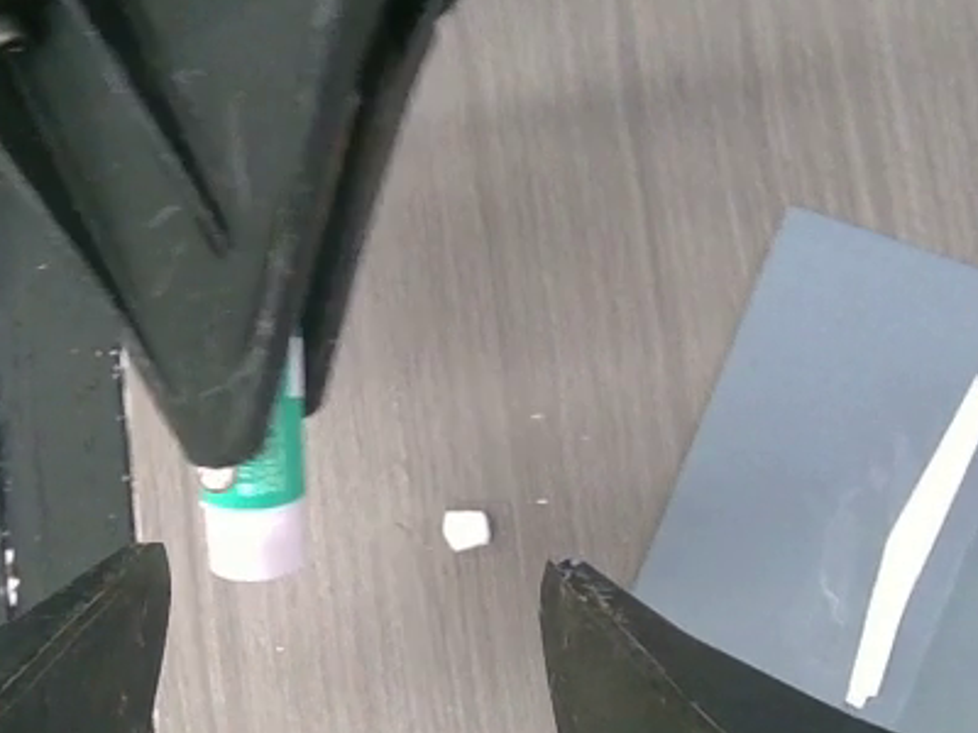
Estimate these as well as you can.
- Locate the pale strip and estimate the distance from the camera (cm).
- column 915, row 538, 36.5 centimeters
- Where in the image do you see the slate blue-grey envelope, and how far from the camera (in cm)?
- column 854, row 465, 37.0 centimeters
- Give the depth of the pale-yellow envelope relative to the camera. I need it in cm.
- not visible
